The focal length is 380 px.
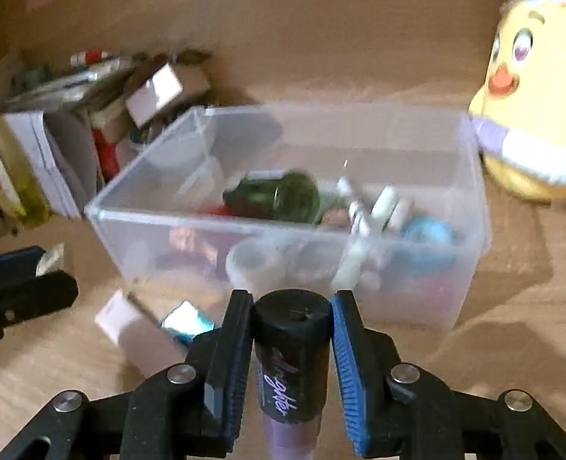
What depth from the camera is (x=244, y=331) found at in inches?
3.84

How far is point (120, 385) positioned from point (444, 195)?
29.6 centimetres

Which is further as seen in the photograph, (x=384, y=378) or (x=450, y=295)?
(x=450, y=295)

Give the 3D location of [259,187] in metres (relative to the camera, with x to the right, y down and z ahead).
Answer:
(-0.017, -0.030, 0.264)

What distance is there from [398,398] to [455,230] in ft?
0.68

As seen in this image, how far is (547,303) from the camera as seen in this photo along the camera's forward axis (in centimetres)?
20.3

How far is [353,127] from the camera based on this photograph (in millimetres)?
308

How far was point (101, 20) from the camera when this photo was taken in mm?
386

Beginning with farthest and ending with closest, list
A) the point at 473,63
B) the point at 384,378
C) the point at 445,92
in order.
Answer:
the point at 445,92
the point at 473,63
the point at 384,378

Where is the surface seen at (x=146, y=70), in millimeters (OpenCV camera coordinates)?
(-145, -165, 352)

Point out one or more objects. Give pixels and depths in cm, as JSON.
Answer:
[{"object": "bin", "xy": [467, 256], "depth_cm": 16.6}, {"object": "blue packet", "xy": [185, 321], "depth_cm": 24.6}, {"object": "black-capped purple tube", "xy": [291, 372], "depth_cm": 11.1}]

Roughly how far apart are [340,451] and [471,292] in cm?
13.4

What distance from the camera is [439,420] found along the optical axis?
59mm

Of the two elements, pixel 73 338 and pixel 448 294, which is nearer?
pixel 448 294

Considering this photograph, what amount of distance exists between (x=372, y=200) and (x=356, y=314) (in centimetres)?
22.7

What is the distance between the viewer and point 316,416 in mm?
124

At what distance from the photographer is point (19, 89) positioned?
0.42 meters

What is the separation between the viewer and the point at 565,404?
0.492ft
